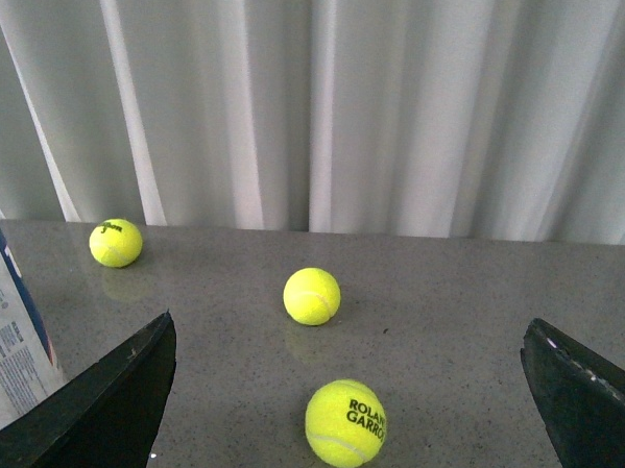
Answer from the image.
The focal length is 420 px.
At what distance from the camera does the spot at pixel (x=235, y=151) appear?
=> 63.4 cm.
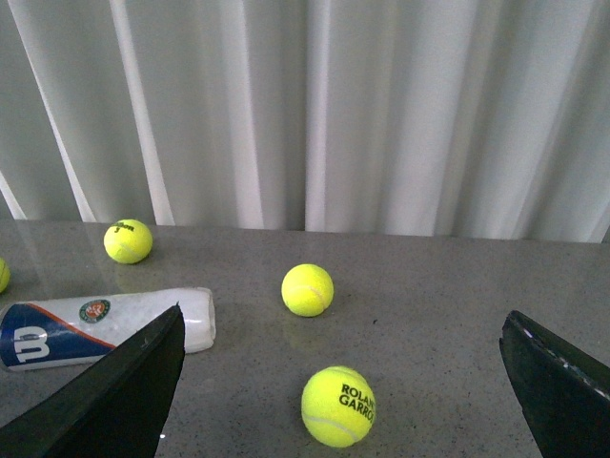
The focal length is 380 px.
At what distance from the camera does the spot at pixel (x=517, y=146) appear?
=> 61.6 cm.
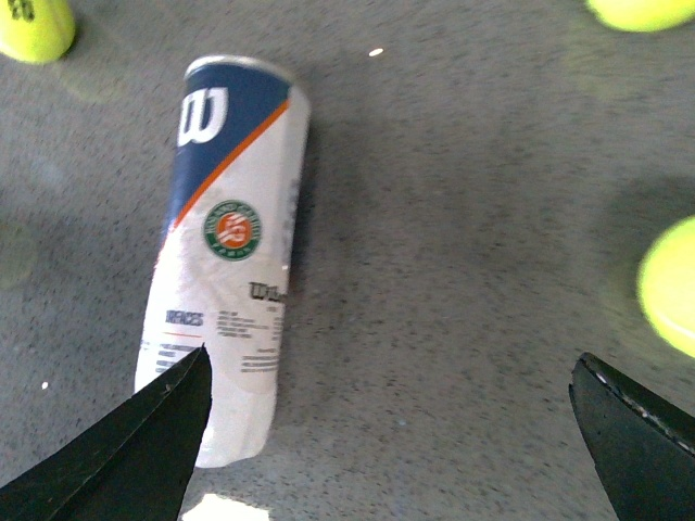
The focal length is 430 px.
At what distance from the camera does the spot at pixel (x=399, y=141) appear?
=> 27.3 cm.
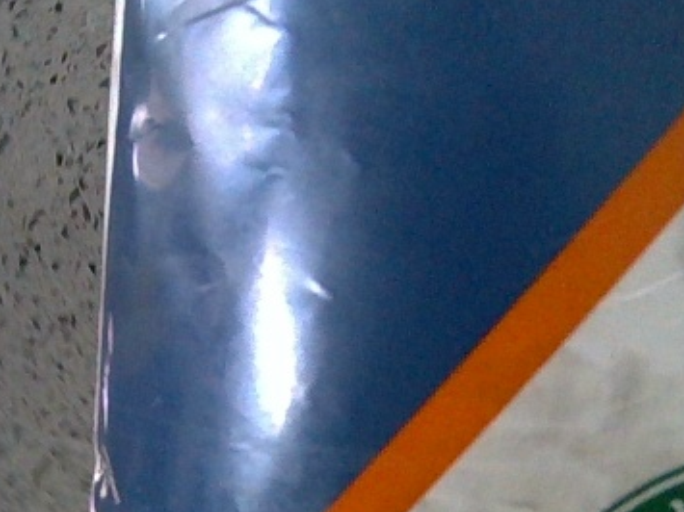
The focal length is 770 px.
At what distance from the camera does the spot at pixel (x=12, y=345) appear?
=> 13.9 cm.
